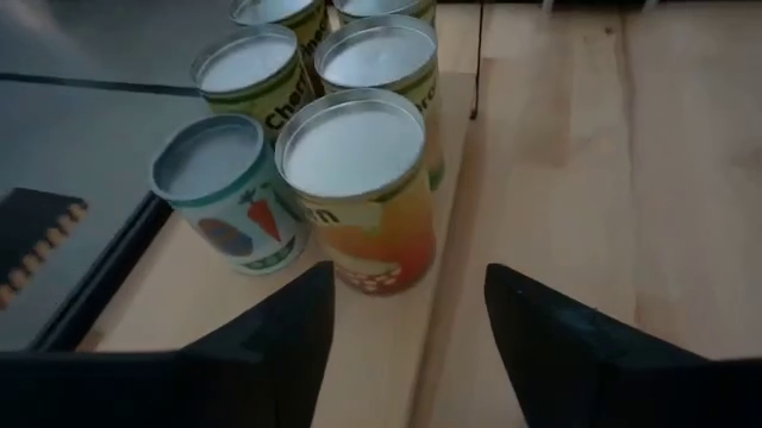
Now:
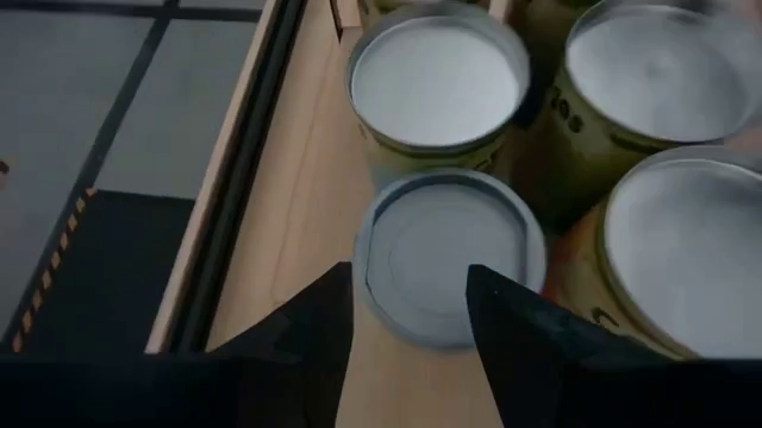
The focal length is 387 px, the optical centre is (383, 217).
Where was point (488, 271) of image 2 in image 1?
on the gripper
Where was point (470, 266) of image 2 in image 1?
on the gripper
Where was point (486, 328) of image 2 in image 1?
on the gripper
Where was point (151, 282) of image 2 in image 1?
hidden
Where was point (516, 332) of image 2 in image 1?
on the gripper
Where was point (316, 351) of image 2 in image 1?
on the gripper
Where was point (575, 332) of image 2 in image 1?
on the gripper
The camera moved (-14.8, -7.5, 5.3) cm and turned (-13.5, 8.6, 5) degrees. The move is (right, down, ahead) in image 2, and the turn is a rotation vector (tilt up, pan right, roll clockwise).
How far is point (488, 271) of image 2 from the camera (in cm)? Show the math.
Same point in image 1: it moves with the camera, so can't triangulate
Estimated depth ≈ 9.8 cm
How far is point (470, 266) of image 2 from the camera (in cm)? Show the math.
Same point in image 1: it moves with the camera, so can't triangulate
Estimated depth ≈ 10.5 cm
